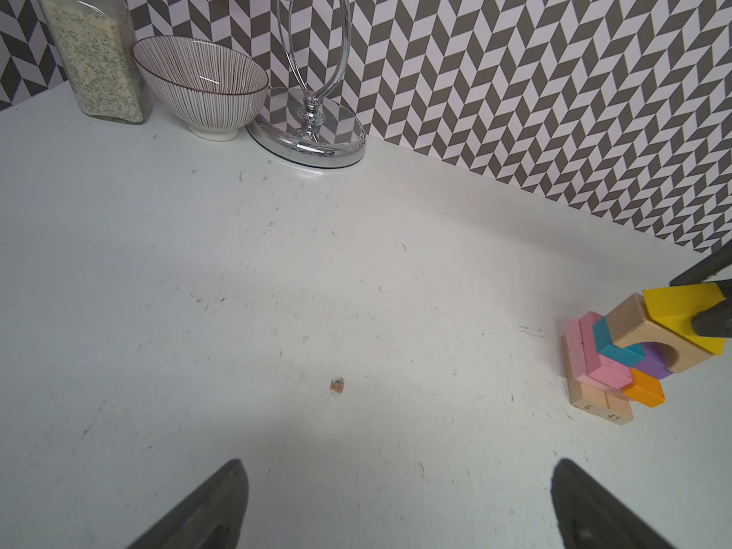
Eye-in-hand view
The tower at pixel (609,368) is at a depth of 0.227 meters.
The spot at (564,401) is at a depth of 0.247 meters.
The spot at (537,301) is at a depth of 0.325 meters.
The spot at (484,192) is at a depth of 0.464 meters.
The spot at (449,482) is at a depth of 0.185 meters.
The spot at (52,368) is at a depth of 0.184 meters.
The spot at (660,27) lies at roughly 0.372 meters from the camera.
